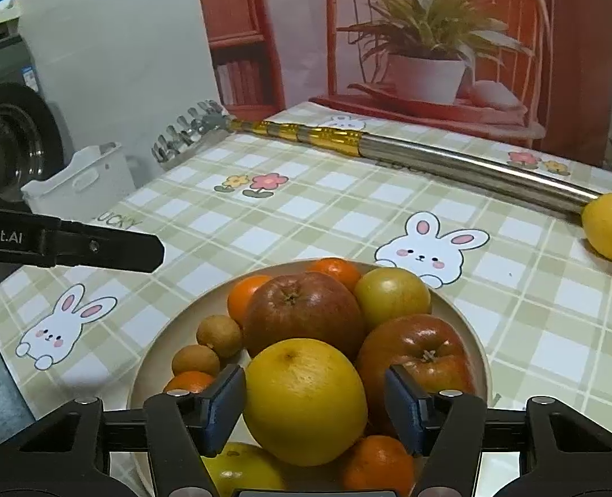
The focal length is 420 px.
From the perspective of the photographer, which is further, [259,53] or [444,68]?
[259,53]

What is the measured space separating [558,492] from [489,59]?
2.372 feet

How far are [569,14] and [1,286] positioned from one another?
85.2cm

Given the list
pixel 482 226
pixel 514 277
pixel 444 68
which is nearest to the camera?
pixel 514 277

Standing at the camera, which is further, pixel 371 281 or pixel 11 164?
pixel 11 164

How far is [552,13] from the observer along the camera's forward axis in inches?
19.95

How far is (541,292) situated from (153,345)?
0.888 ft

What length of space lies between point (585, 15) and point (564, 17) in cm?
3.5

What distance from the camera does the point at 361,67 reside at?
76.7 centimetres

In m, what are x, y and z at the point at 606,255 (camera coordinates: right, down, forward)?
(0.244, 0.002, 0.284)

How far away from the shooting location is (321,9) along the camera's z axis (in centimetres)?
73.3

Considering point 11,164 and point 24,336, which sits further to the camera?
point 11,164

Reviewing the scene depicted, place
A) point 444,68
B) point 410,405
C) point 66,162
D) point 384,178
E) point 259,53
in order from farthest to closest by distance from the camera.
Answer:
1. point 66,162
2. point 259,53
3. point 444,68
4. point 384,178
5. point 410,405

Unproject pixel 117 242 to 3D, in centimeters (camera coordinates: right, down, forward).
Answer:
(-8.5, -0.4, 18.0)

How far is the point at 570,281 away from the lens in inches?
11.08

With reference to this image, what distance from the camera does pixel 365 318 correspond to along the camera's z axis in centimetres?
23.3

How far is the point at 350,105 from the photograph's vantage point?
2.726 feet

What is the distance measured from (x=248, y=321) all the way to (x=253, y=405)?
9.7cm

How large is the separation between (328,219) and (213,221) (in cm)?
11.5

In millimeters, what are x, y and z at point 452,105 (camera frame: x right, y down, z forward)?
(261, -262, 706)

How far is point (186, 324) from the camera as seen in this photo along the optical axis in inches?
10.43

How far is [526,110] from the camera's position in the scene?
63.2 cm

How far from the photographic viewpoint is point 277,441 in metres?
0.127
